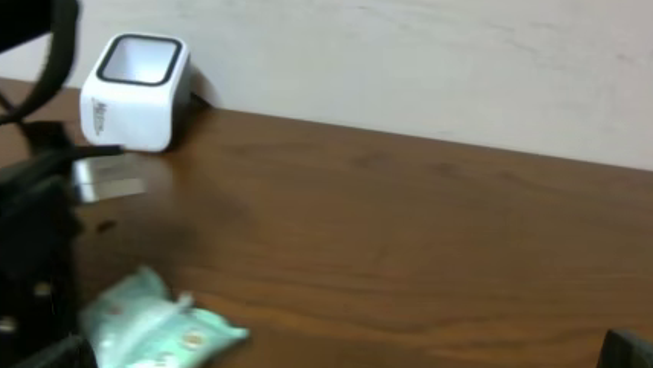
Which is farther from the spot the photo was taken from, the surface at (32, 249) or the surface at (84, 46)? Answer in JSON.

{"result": "surface at (84, 46)"}

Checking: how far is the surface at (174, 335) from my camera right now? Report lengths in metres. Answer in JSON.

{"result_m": 0.272}

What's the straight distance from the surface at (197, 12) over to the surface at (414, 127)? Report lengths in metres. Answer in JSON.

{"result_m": 0.285}

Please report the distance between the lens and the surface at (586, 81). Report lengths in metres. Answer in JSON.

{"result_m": 0.557}

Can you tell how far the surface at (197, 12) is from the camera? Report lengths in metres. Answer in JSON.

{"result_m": 0.569}

